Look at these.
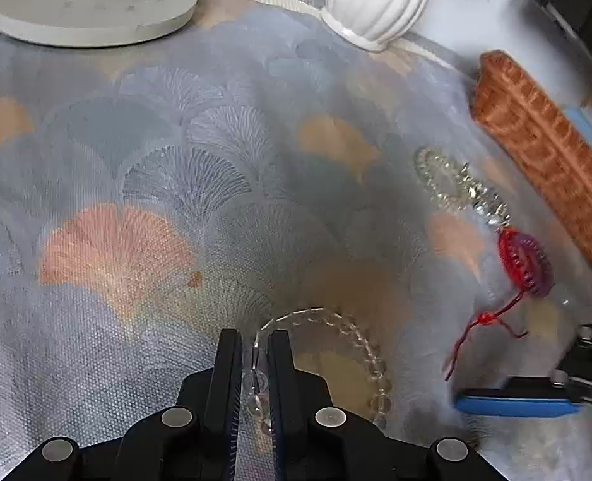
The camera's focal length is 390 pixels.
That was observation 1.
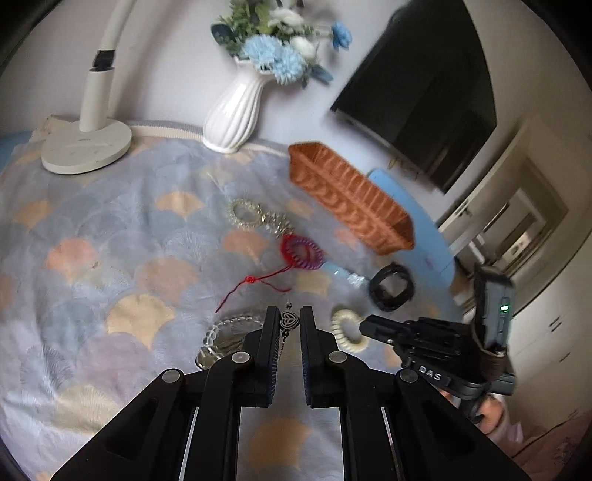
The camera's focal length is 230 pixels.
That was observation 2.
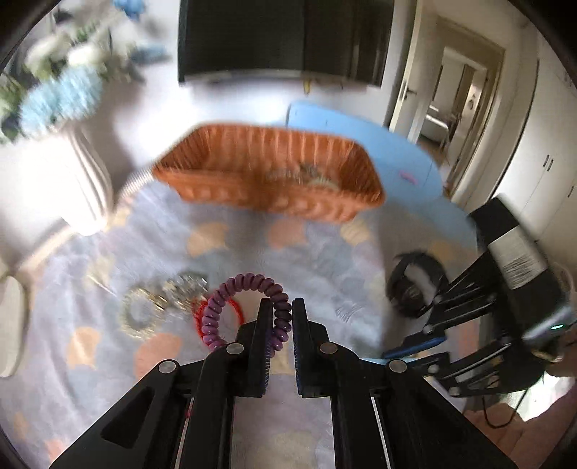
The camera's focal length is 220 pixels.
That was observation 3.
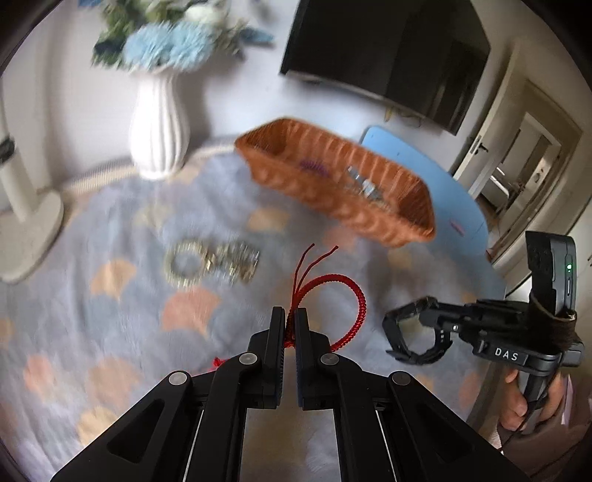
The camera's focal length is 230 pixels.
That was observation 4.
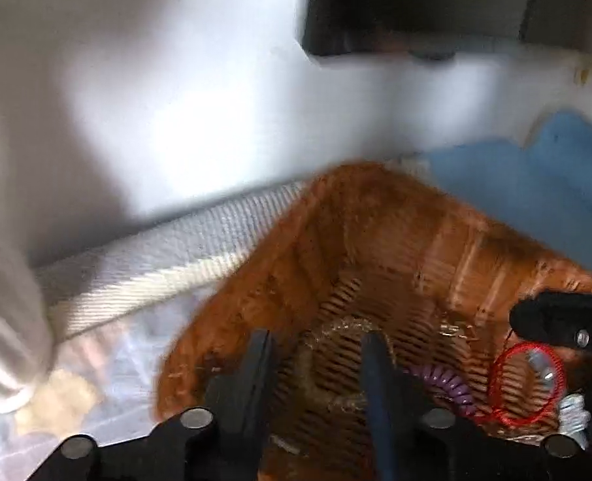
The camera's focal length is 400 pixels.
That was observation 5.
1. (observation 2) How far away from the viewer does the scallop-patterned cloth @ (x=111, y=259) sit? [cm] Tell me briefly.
Maybe 15.9 cm.
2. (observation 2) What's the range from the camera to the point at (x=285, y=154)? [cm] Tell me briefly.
Its depth is about 48.8 cm.
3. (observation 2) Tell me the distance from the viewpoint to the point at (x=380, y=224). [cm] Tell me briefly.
The camera is 35.6 cm from the point at (x=380, y=224).
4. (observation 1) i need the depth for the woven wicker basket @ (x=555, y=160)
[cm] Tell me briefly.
32.0 cm, roughly.
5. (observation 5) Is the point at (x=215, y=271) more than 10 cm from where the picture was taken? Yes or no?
yes
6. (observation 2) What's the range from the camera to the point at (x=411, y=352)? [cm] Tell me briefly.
Somewhere near 16.8 cm.
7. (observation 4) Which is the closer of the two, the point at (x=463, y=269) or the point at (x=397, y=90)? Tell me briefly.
It looks like the point at (x=463, y=269) is nearer.
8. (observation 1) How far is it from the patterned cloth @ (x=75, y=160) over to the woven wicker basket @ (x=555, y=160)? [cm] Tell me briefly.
39.7 cm
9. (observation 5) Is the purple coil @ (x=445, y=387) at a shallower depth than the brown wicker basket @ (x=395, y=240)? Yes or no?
yes
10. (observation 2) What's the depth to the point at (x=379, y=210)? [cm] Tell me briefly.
Depth: 51.0 cm.
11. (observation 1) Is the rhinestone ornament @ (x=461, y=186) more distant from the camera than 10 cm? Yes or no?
yes
